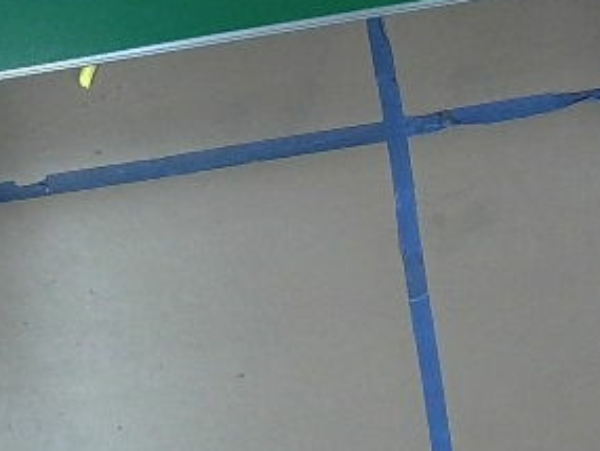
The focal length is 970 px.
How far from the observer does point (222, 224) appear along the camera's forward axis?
484 mm

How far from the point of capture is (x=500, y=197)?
1.593 feet

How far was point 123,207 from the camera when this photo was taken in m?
0.48

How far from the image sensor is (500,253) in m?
0.49

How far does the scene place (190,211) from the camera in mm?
483

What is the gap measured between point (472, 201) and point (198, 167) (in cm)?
13.6

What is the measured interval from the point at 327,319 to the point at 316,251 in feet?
0.11

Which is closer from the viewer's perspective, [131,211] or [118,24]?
[118,24]

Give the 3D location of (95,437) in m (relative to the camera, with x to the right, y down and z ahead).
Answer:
(-0.104, 0.108, 0.492)

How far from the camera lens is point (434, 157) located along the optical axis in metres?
0.48

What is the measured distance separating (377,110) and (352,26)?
0.141 ft

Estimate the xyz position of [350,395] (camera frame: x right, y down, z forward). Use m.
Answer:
(0.025, 0.085, 0.493)

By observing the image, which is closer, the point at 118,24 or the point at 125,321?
the point at 118,24

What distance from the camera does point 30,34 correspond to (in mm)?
401

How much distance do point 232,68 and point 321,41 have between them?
0.149 ft

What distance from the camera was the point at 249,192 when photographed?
48.3 centimetres

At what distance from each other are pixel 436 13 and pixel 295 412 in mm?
209

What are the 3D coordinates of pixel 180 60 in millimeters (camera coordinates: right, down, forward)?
(-59, -82, 477)

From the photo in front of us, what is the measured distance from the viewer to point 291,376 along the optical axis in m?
0.49

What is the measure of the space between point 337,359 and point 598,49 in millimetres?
198
